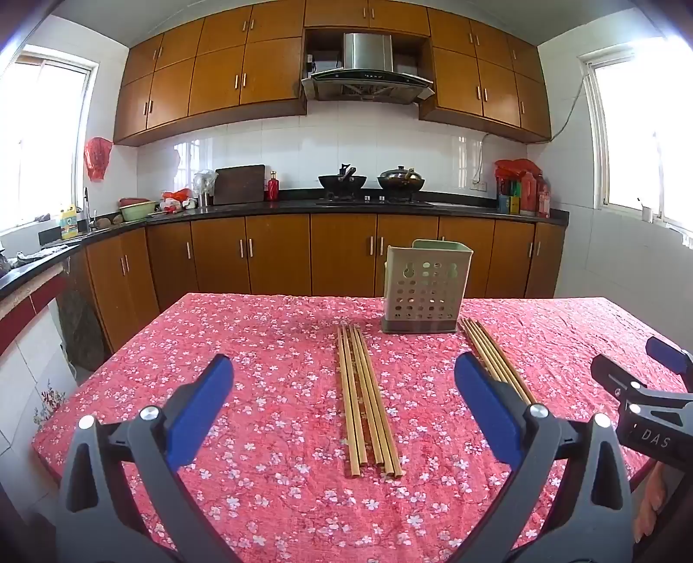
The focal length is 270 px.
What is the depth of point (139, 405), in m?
0.222
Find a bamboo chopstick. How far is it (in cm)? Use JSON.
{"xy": [367, 392], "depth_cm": 28.7}
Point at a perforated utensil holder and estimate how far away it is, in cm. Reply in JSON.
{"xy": [427, 274], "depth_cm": 38.6}
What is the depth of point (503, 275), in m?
1.621
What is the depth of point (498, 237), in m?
1.530
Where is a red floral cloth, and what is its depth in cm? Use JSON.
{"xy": [265, 476], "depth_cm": 17.8}
